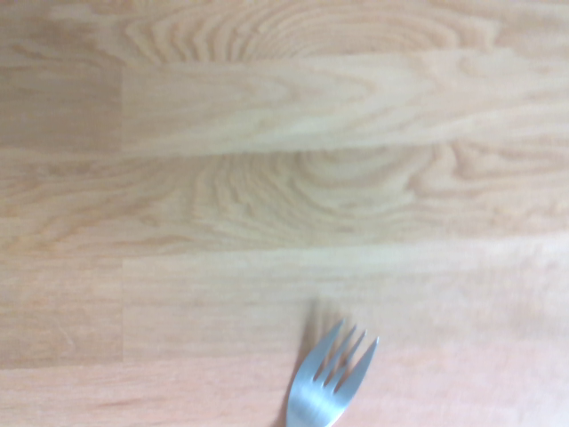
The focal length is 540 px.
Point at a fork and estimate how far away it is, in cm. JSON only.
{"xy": [316, 400], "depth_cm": 25.3}
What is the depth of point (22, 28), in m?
0.286
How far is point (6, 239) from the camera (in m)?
0.270
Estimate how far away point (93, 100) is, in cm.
28.0
